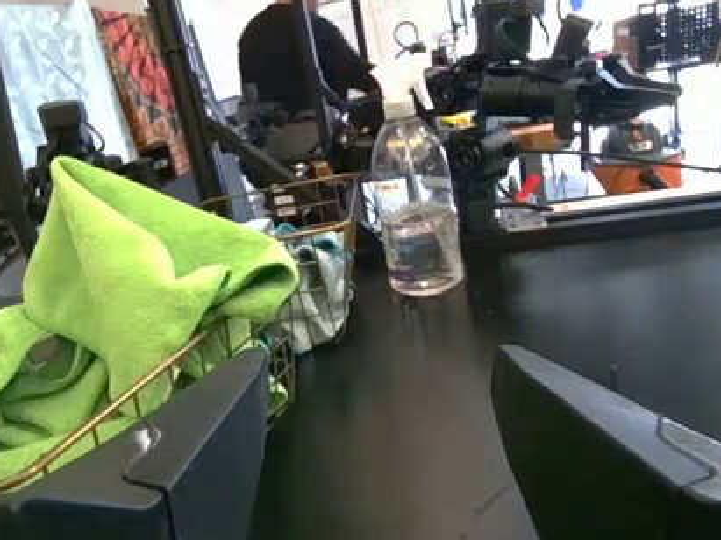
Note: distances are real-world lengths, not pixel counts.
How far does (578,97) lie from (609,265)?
0.619 ft

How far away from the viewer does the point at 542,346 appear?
1.620 feet

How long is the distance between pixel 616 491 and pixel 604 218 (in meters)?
0.73

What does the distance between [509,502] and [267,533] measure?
0.14 meters

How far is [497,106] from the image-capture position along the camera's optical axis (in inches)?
26.14

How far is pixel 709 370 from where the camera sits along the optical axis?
1.354ft

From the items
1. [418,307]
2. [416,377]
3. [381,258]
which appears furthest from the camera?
[381,258]

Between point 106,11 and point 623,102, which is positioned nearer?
point 623,102

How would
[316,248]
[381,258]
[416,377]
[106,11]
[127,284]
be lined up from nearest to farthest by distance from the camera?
[127,284]
[416,377]
[316,248]
[381,258]
[106,11]

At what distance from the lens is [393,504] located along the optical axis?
1.126 feet

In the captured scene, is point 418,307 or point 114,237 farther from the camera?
point 418,307

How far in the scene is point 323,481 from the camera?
0.38 metres

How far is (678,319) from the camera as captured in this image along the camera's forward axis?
0.49m

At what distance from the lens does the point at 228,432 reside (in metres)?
0.08

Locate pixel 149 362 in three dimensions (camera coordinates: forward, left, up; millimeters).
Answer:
(314, 117, -51)

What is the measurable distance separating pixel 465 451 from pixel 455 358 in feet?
0.44

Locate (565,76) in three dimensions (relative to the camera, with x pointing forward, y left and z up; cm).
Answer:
(61.2, -21.5, 20.4)

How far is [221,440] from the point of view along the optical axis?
0.07 m

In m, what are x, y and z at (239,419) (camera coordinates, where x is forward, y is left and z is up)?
(0.082, 0.018, -0.022)

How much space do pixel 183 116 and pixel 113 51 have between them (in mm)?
3021

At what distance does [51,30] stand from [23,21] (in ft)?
0.53

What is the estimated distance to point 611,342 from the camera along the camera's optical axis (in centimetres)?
47.6

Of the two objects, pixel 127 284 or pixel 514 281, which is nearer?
pixel 127 284
